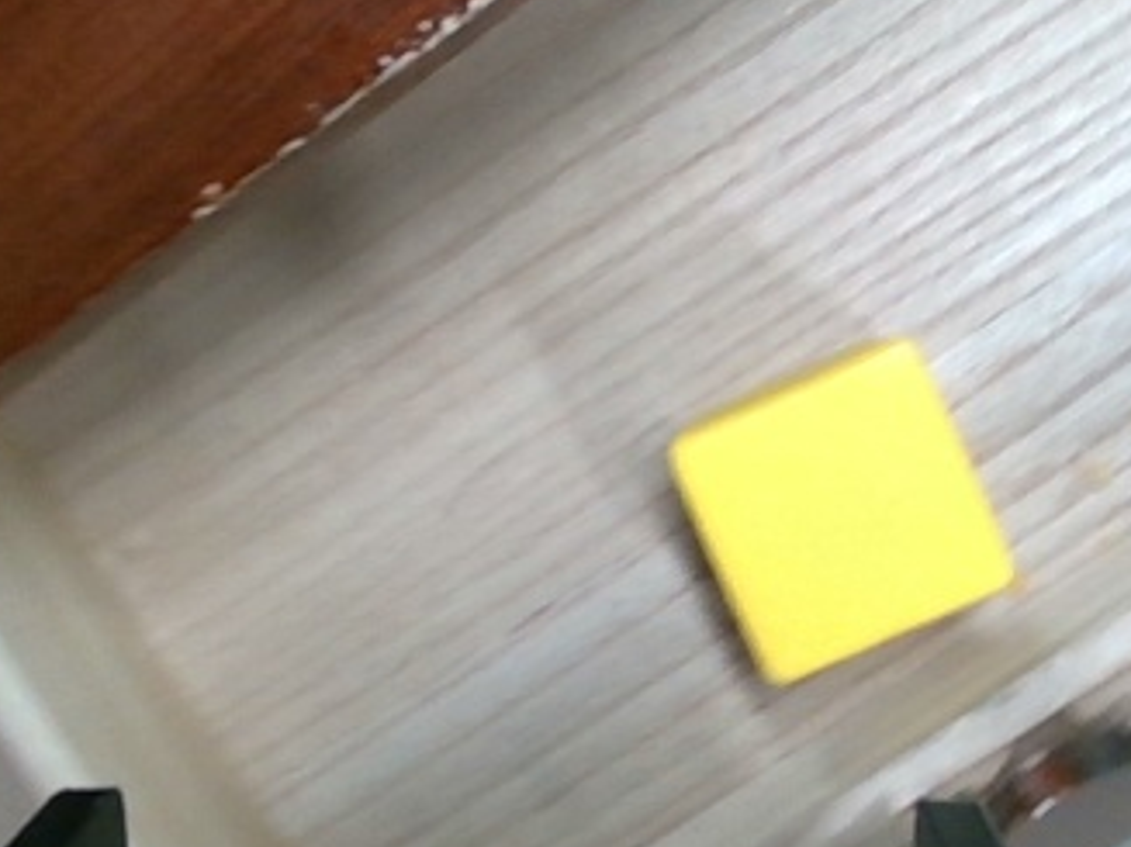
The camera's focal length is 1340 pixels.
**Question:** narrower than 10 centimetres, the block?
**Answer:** yes

